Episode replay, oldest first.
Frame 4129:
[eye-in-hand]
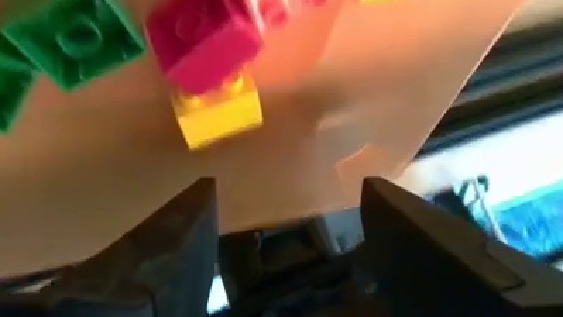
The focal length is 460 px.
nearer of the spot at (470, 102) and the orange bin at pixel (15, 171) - The orange bin at pixel (15, 171).
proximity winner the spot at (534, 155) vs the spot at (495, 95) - The spot at (495, 95).
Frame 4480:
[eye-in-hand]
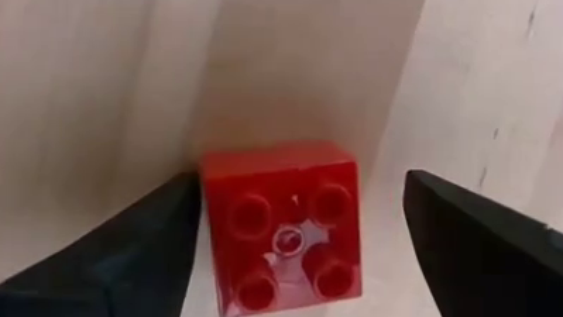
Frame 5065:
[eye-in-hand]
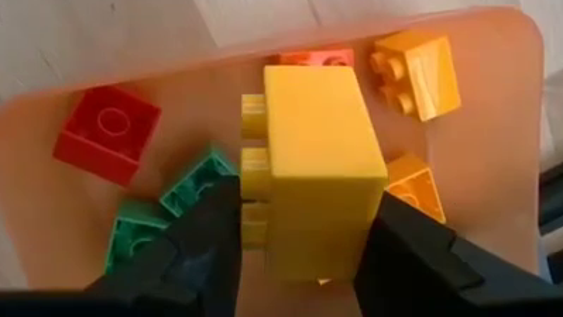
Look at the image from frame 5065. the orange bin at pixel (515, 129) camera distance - 0.178 meters.
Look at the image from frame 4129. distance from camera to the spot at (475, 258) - 0.071 meters.
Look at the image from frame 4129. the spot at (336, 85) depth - 0.223 meters.
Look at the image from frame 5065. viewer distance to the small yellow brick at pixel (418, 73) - 0.188 meters.
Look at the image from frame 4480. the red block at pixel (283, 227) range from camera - 0.096 meters.
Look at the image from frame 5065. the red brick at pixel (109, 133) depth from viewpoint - 0.180 meters.
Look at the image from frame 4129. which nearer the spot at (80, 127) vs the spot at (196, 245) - The spot at (196, 245).
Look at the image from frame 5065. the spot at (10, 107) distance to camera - 0.191 meters.
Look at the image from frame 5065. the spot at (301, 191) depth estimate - 0.078 meters.
